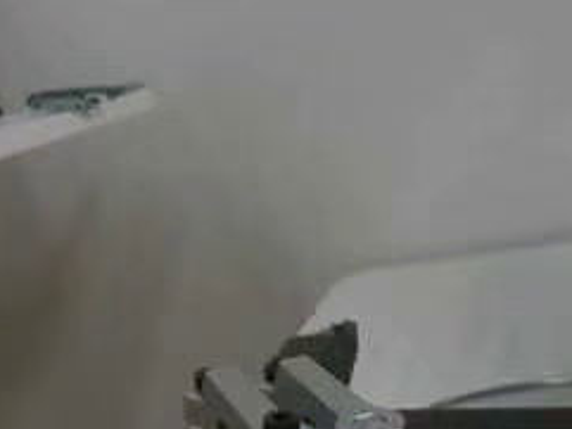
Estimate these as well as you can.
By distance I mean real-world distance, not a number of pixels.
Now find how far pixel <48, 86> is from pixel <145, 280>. 21.7 centimetres
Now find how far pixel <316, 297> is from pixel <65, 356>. 30.2 centimetres
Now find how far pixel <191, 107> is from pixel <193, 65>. 4.2 centimetres
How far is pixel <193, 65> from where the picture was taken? 77.5 centimetres
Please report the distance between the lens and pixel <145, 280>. 86.7 centimetres
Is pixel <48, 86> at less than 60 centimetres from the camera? no
